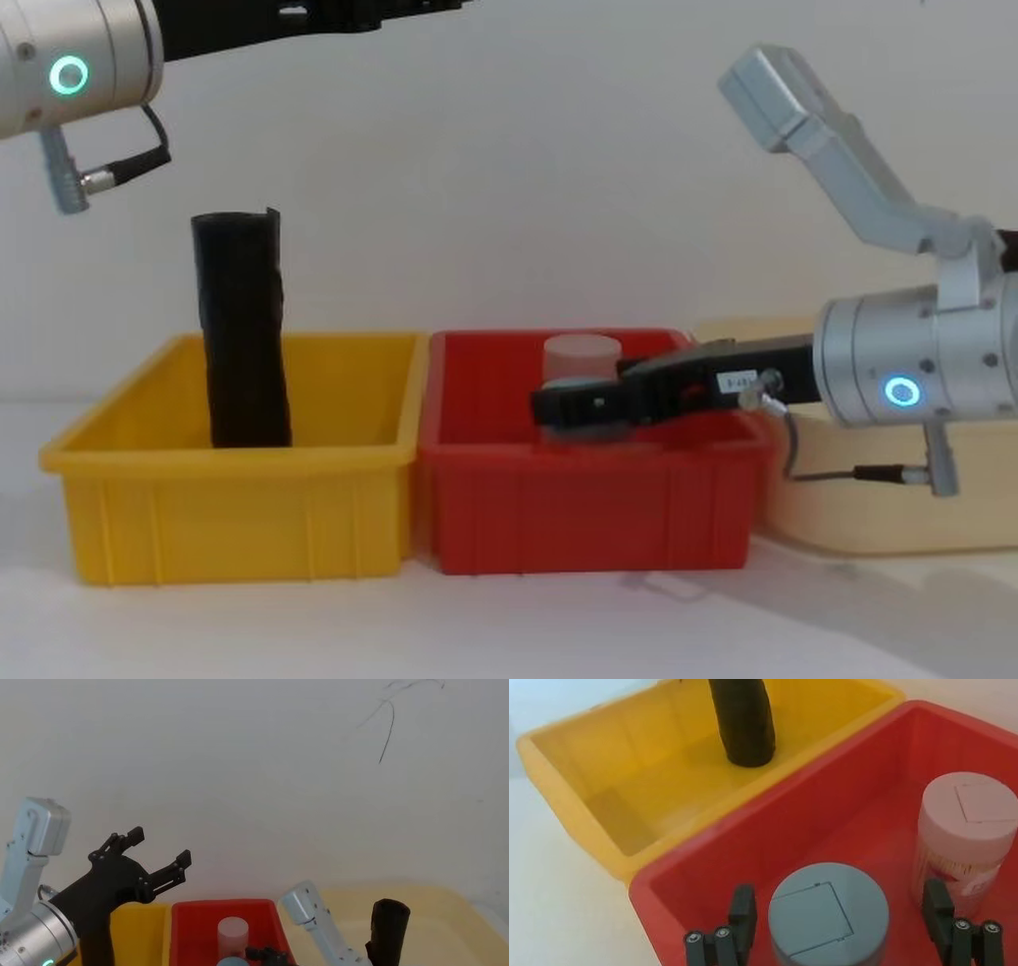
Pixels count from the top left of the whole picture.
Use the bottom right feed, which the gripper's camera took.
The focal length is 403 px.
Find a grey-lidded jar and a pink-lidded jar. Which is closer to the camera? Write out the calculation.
Grey-lidded jar: at (828, 916), depth ≈ 16.7 cm
Pink-lidded jar: at (965, 834), depth ≈ 19.5 cm
Comparison: 16.7 < 19.5
Answer: grey-lidded jar
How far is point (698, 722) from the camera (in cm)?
39.0
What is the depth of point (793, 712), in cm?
42.4
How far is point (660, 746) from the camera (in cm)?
37.3
